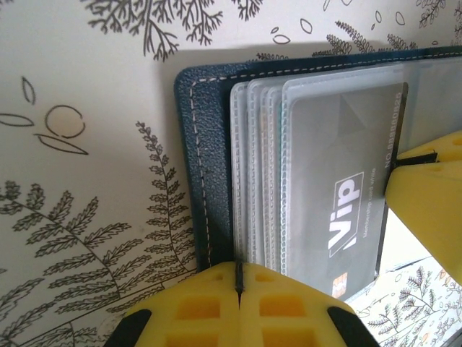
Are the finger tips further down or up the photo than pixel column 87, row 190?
down

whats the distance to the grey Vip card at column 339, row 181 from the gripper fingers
about 1.8 in

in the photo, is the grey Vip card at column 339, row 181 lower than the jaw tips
no

